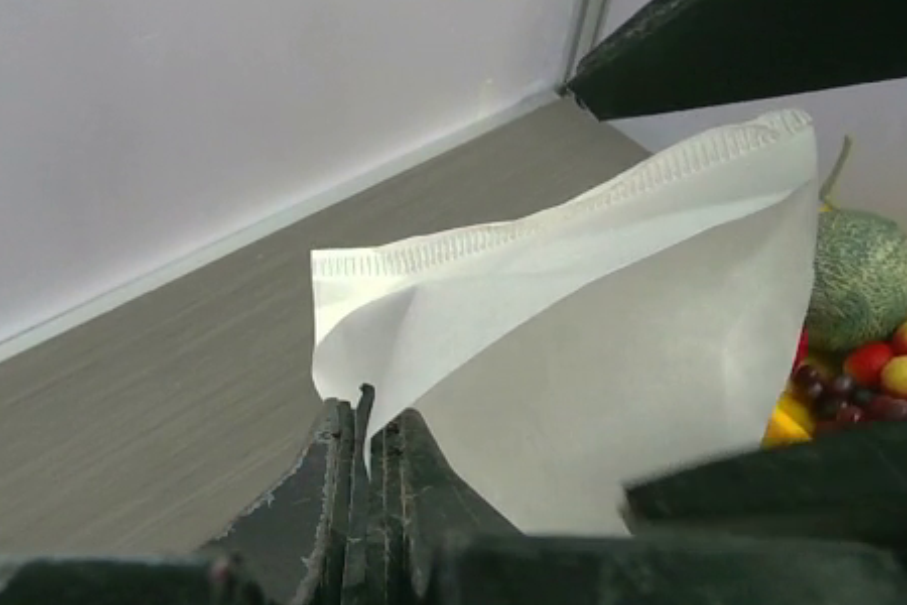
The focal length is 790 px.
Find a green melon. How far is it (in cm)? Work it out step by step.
Location: (869, 279)
Endpoints: (860, 344), (876, 214)
Span in the image = √((876 − 860)² + (344 − 214)²) = 131 px
Real span ≈ 10.7 cm
Distance = focal length × real span ÷ span in the image = 790 × 10.7 ÷ 131 = 64.5 cm
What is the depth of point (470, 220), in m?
0.800
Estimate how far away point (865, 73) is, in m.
0.160
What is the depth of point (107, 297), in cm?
71.6
